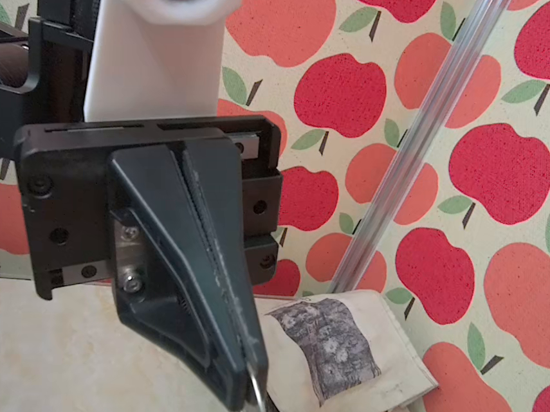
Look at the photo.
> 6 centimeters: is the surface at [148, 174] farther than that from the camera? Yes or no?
Yes.
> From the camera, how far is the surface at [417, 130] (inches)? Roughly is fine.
33 inches.
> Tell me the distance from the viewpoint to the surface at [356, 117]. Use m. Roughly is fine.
0.80 meters.
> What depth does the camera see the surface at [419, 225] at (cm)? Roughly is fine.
84 centimeters.
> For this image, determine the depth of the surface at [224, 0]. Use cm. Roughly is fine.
12 centimeters.
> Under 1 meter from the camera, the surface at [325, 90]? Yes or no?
Yes.
